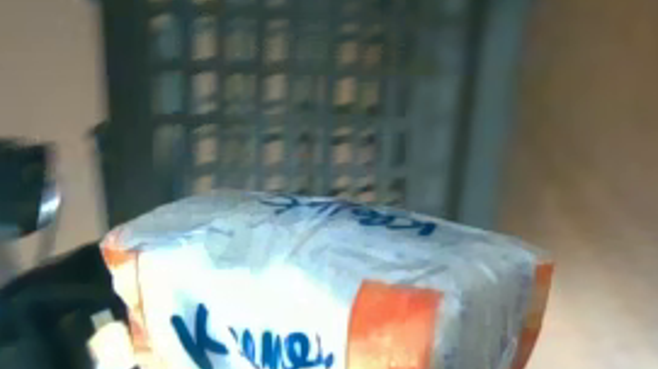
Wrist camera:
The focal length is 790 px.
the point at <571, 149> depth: 44.1 cm
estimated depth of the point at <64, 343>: 33.7 cm
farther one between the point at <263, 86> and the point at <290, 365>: the point at <263, 86>
